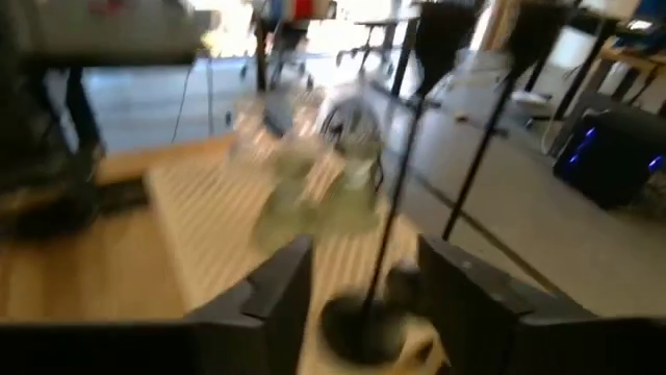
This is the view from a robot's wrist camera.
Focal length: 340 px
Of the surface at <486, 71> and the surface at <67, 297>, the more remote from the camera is the surface at <486, 71>.
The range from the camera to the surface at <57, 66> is 68 centimeters.
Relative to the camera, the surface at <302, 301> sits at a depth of 9 centimeters.
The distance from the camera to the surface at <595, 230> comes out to 202 centimeters.
